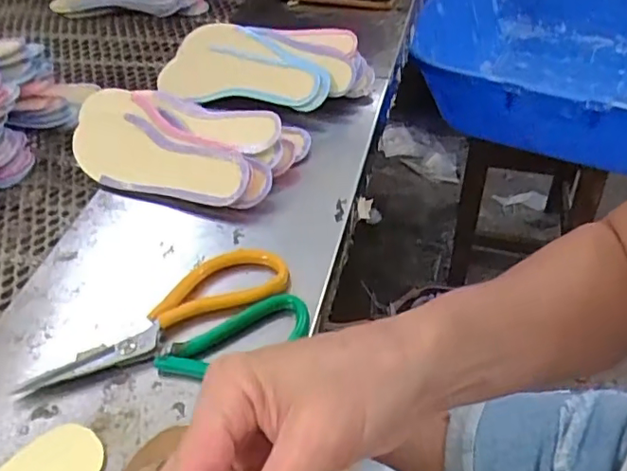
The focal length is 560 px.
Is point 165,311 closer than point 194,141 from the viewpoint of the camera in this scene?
Yes

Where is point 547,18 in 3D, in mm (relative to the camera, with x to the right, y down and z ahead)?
(454, -420, 1048)

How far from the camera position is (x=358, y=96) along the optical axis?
0.59 meters

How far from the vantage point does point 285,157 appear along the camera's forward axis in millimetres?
514

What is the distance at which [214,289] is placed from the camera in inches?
17.13

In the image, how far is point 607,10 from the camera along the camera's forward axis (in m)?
1.04

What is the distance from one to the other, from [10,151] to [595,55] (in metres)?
0.99

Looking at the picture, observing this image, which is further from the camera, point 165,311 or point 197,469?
point 165,311

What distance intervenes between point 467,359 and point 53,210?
448 mm

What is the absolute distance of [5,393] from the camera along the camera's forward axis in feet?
1.31

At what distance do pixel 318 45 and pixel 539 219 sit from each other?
0.96 m

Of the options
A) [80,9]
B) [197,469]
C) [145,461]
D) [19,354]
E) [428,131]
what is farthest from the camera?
[428,131]

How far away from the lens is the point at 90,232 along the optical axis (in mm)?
496

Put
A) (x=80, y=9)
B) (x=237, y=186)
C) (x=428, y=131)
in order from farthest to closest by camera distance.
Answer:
(x=428, y=131)
(x=80, y=9)
(x=237, y=186)

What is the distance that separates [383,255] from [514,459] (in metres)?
0.93

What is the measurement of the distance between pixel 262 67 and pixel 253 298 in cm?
28.0

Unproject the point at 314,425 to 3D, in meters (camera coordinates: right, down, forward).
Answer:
(0.001, 0.065, 0.196)

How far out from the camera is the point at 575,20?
105.1cm

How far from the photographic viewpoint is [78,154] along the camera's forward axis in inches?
21.78

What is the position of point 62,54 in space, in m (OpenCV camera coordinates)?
(-0.340, -0.248, 0.803)

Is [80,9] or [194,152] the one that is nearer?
[194,152]

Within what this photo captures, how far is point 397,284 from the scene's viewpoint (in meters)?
1.31

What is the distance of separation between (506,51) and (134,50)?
0.69 m
